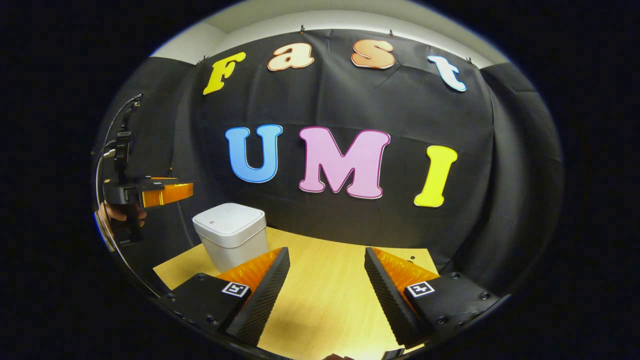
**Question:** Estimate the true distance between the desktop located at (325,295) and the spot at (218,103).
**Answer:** 114.6 centimeters

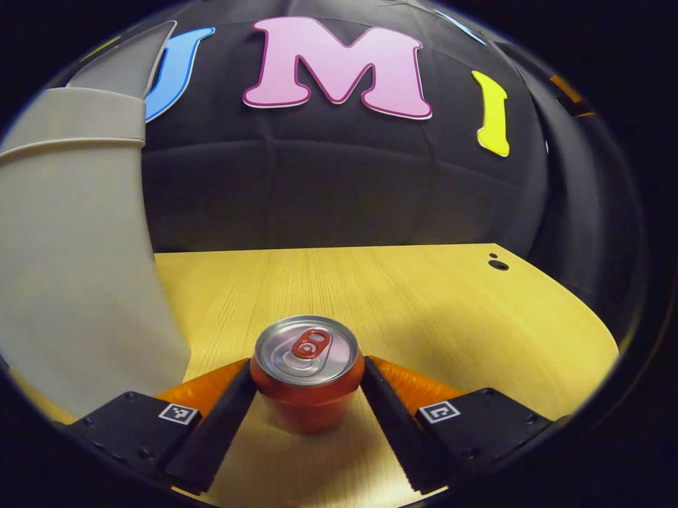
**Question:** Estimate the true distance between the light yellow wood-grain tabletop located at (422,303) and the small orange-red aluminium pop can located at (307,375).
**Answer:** 28.0 centimeters

